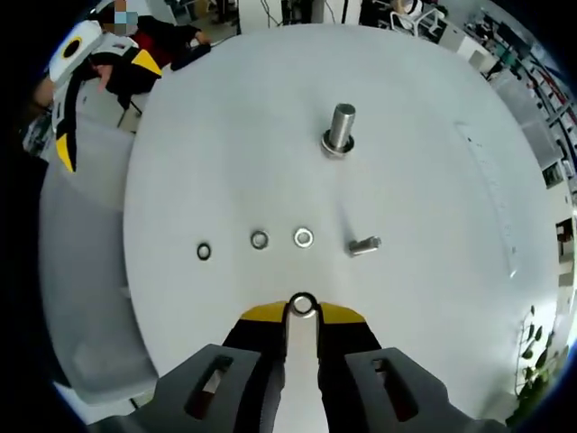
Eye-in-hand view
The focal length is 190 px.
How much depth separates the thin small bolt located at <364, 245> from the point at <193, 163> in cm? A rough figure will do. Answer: 7 centimetres
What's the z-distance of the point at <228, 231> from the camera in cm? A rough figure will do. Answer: 19 centimetres
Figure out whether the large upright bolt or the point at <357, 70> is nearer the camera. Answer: the large upright bolt
